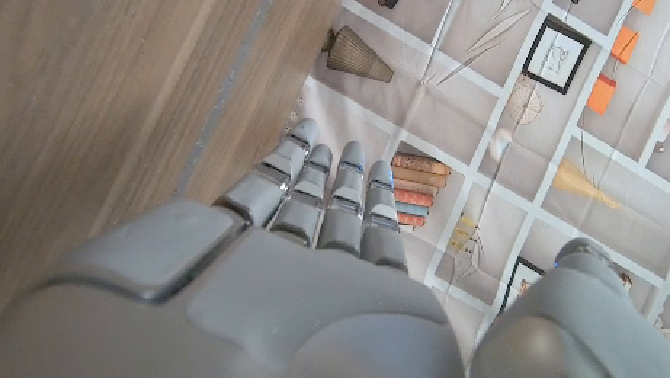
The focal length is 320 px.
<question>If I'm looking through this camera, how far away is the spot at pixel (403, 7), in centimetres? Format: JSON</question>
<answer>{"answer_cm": 56.0}</answer>
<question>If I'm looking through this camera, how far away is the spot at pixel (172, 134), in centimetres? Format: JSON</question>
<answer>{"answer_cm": 26.0}</answer>
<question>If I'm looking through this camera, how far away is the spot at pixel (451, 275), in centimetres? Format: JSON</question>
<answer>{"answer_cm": 59.0}</answer>
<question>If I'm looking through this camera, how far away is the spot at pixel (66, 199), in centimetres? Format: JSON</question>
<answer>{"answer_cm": 19.3}</answer>
